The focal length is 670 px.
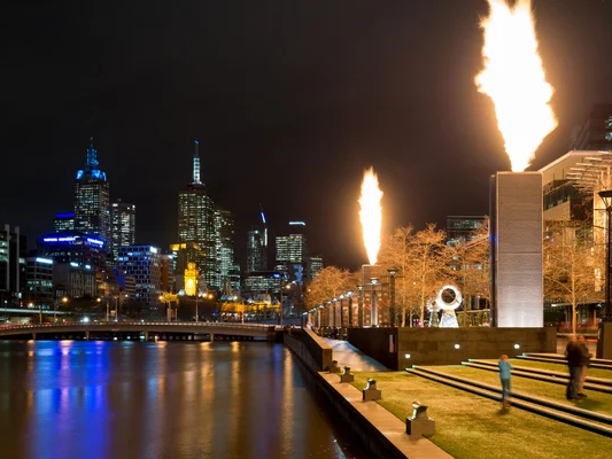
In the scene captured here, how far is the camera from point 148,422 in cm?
2697

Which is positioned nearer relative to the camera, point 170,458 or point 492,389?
point 170,458

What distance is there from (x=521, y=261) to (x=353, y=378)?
1228 cm

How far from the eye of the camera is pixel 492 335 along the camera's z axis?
34411mm

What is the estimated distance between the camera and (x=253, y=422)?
2659cm

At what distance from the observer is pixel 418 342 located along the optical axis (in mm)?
35613

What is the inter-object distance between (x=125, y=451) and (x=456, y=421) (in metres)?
10.2

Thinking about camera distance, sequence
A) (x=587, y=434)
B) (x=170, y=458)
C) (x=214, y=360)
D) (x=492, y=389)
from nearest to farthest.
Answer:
(x=587, y=434) → (x=170, y=458) → (x=492, y=389) → (x=214, y=360)

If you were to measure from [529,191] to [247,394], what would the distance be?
19.1 meters

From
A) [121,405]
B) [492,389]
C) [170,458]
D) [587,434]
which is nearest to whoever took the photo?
[587,434]

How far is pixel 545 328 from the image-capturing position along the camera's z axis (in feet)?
112

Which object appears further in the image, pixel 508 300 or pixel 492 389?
pixel 508 300

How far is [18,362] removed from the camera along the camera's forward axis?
70327 mm

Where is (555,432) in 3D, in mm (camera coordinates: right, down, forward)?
(6254, 5087, 16780)

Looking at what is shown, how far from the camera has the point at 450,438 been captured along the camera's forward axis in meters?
16.5

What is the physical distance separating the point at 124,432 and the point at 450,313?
22.1m

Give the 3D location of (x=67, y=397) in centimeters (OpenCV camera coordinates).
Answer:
(-1292, 910, 3651)

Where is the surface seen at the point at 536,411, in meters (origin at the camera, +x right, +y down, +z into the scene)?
(6.77, 5.34, 19.62)

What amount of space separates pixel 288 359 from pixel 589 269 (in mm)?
31235

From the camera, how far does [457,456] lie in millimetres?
14653

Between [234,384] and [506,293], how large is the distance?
18.1 m

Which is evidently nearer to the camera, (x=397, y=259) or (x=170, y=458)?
(x=170, y=458)

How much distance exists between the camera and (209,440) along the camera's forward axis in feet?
74.8
